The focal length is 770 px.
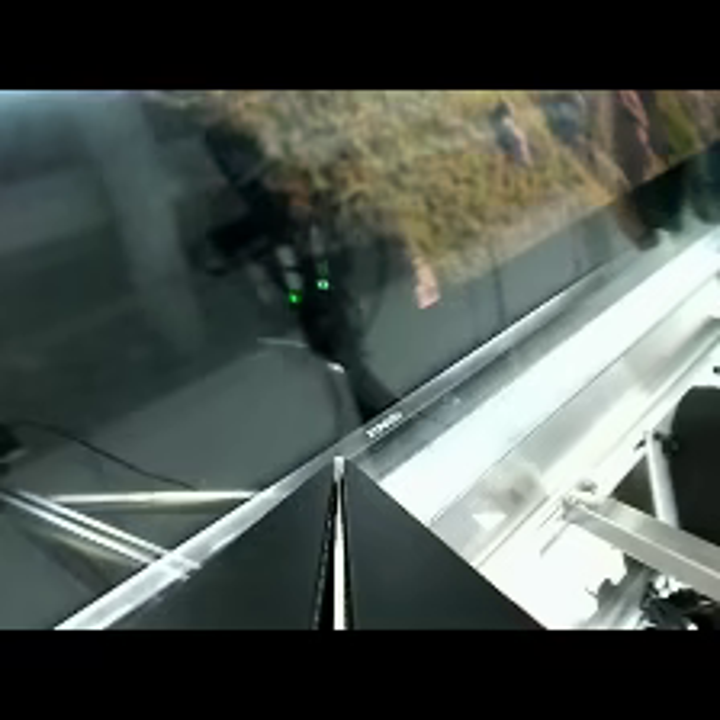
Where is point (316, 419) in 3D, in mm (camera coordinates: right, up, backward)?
(-10, -24, -395)

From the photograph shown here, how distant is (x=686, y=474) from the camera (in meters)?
0.609

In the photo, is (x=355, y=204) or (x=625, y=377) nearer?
(x=355, y=204)

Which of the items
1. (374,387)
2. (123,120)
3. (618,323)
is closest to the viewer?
(123,120)

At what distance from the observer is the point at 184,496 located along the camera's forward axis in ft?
1.123

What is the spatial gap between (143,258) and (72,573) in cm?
13.0

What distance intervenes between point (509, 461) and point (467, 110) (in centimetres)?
21.5

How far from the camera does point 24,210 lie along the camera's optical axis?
27.5 cm

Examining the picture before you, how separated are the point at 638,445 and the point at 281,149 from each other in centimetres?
37.4

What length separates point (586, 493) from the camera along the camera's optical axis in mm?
521

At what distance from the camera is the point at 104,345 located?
1.009ft

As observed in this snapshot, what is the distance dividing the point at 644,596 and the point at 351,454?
0.326 meters

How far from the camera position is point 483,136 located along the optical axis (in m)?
0.457

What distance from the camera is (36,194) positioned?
278 mm

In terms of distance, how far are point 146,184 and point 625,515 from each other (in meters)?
0.357

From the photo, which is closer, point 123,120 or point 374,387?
point 123,120

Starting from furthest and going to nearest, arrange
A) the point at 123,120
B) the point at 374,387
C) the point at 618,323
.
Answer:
the point at 618,323 > the point at 374,387 > the point at 123,120

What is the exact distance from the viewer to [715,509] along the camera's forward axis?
60.1 centimetres

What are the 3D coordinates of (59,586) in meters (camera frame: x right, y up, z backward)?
(-0.109, -0.085, -0.304)

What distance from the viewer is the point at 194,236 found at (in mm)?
329

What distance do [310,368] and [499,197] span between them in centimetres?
18.3

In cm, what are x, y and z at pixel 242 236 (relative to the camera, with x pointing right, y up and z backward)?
(-4.2, 6.1, -34.7)
